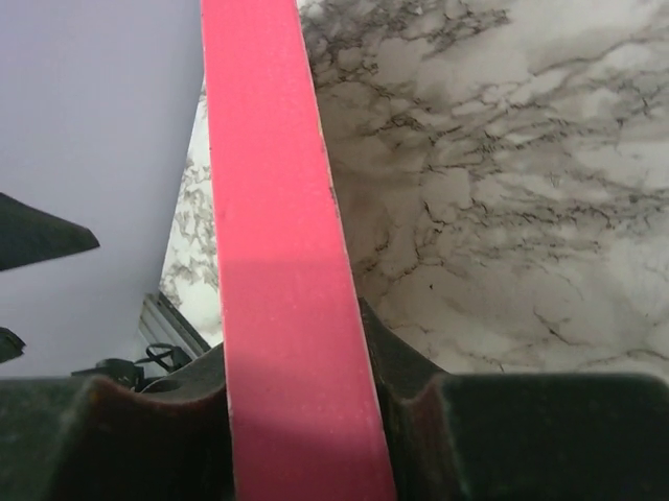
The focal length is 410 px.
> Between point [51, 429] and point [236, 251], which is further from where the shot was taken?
Point [236, 251] lies farther out.
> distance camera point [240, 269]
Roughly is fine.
I'd estimate 8 cm.
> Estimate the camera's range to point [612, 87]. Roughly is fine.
Around 22 cm.
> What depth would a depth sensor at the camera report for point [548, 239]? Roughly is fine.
About 24 cm from the camera.
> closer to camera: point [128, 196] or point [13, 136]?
Point [13, 136], it seems.
